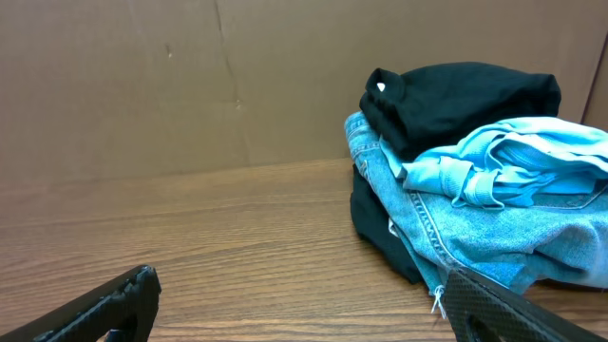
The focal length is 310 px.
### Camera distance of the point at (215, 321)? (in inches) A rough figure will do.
12 inches

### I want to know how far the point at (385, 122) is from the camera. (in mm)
393 millimeters

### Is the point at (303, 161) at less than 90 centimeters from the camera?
Yes

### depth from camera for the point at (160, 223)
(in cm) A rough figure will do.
48 centimeters

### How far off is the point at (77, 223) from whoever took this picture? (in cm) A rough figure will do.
50 centimeters

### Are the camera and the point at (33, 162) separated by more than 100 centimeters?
No

